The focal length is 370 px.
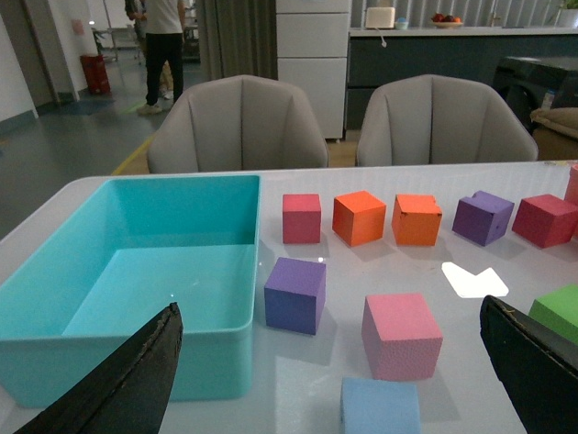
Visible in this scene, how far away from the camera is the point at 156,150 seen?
96.5cm

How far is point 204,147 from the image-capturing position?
3.393 feet

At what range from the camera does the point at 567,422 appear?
0.239 ft

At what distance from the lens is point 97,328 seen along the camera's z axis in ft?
1.400

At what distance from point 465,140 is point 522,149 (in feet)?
0.466

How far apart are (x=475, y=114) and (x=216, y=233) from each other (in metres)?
0.817

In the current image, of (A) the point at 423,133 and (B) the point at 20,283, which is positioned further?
(A) the point at 423,133

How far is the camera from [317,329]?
425 mm

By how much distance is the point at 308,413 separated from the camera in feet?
1.100

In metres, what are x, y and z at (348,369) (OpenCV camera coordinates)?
(0.062, 0.159, 0.378)

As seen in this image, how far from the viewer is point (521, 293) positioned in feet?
1.565

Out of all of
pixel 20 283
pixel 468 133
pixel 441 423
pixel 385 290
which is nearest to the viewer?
pixel 441 423

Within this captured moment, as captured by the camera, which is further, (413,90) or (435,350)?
(413,90)

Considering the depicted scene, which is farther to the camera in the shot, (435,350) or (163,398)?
(435,350)

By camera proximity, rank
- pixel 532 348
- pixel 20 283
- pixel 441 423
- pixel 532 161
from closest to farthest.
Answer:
pixel 532 348
pixel 441 423
pixel 20 283
pixel 532 161

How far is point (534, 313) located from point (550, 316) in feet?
0.051

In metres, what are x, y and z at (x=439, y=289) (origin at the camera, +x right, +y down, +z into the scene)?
(0.200, 0.097, 0.485)

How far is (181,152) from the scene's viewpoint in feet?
3.261

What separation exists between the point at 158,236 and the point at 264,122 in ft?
1.714

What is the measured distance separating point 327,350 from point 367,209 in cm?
22.8

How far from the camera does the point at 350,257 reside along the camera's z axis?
551 millimetres

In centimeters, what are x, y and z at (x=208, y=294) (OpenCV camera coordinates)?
(-10.6, 10.2, 48.1)

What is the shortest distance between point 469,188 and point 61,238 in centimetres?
72.8
